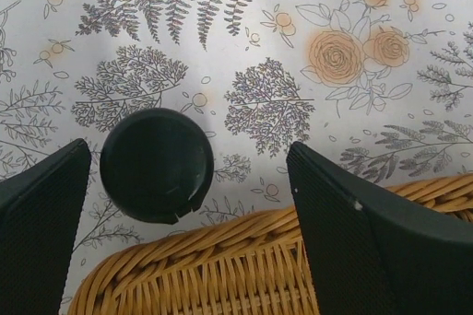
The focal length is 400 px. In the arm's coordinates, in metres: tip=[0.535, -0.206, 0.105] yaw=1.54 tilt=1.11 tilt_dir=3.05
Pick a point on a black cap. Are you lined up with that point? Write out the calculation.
Black cap: at (157, 152)
Where the gripper would land if it went straight down: (189, 148)
Error right in the image ≈ -0.012 m
Error up in the image ≈ -0.002 m
Image right, in the arm's axes = (cos(yaw), sin(yaw)) = (cos(1.54), sin(1.54)) = (0.031, 1.000)
Image up, in the arm's axes = (-sin(yaw), cos(yaw)) = (-1.000, 0.031)
Move = error right × image right + error up × image up = -0.012 × (0.031, 1.000) + (-0.002) × (-1.000, 0.031) = (0.002, -0.012) m
Target = tip + move = (0.535, -0.206) + (0.002, -0.012) = (0.537, -0.218) m
Length of the move = √(0.002² + (-0.012)²) = 0.012 m
Lined up (within 0.02 m)? 0.012 < 0.02, so yes
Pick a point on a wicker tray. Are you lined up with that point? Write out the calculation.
Wicker tray: at (227, 269)
Where the gripper would land if it went straight down: (189, 148)
Error right in the image ≈ 0.032 m
Error up in the image ≈ -0.059 m
Image right, in the arm's axes = (cos(yaw), sin(yaw)) = (cos(1.54), sin(1.54)) = (0.031, 1.000)
Image up, in the arm's axes = (-sin(yaw), cos(yaw)) = (-1.000, 0.031)
Move = error right × image right + error up × image up = 0.032 × (0.031, 1.000) + (-0.059) × (-1.000, 0.031) = (0.060, 0.030) m
Target = tip + move = (0.535, -0.206) + (0.060, 0.030) = (0.595, -0.176) m
Length of the move = √(0.060² + 0.030²) = 0.067 m
Lined up (within 0.02 m)? 0.067 ≥ 0.02, so no
